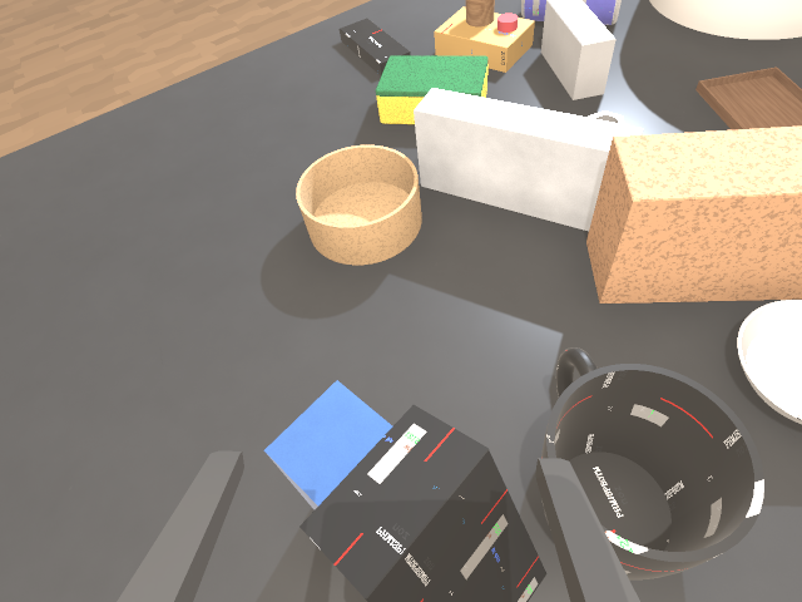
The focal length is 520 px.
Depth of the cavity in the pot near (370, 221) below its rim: 4 cm
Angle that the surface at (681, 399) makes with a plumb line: 1°
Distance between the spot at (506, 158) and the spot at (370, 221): 13 cm
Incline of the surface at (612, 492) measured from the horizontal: 0°
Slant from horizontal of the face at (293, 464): 0°
